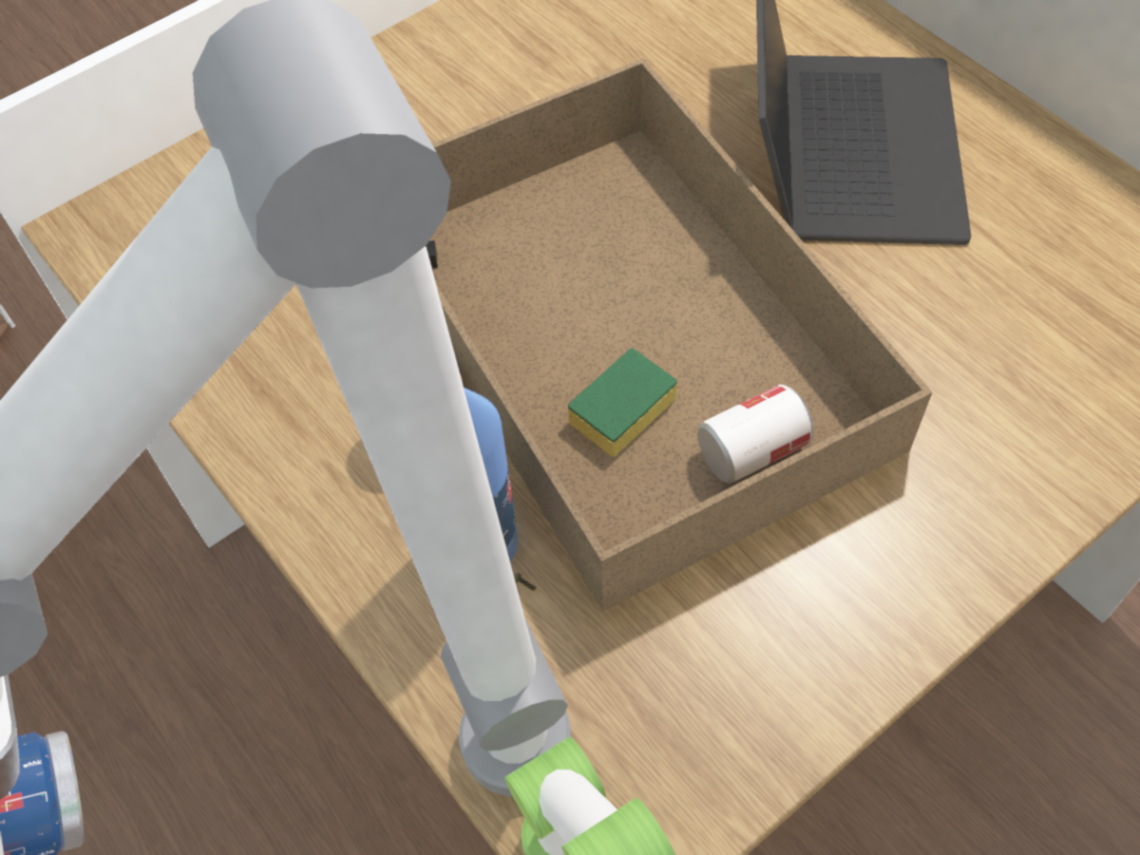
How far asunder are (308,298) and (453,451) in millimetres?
157

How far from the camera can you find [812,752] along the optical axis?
122.0 cm

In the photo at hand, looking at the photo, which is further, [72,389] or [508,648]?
[508,648]

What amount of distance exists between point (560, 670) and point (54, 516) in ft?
2.484

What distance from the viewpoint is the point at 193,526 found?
2432mm

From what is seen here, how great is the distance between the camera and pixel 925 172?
1613 mm

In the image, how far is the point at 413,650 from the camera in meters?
1.292

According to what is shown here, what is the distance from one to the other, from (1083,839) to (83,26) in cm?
300.5

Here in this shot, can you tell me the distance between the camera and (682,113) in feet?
5.051

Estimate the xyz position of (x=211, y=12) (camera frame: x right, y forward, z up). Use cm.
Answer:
(-46.6, 160.4, 53.9)

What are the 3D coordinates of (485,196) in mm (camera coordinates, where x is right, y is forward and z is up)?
(-111, 1628, 305)

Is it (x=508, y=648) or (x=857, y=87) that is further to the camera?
(x=857, y=87)

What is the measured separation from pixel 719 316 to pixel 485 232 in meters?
0.326

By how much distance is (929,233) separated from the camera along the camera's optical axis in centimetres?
155.7

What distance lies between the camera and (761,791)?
120.1 centimetres

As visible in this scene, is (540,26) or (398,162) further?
(540,26)

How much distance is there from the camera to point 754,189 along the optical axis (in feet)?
4.796
